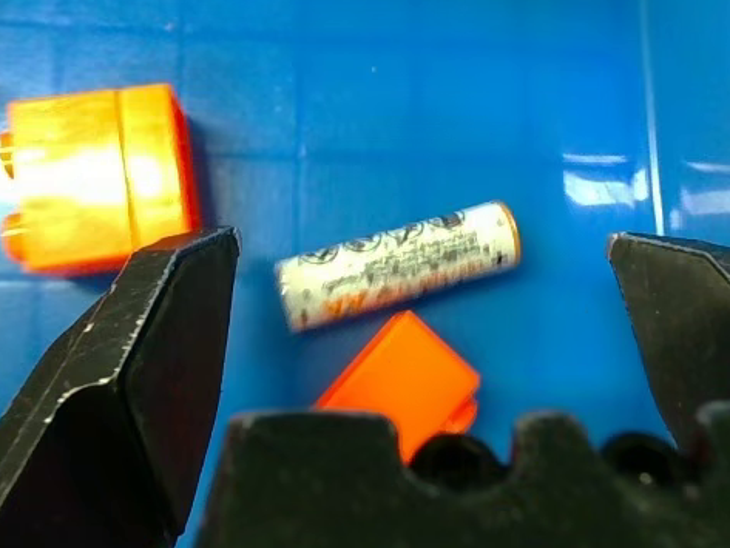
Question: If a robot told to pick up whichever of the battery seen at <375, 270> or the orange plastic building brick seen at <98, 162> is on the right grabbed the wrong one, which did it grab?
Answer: the orange plastic building brick

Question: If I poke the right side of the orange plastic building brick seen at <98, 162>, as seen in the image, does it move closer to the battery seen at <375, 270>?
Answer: no

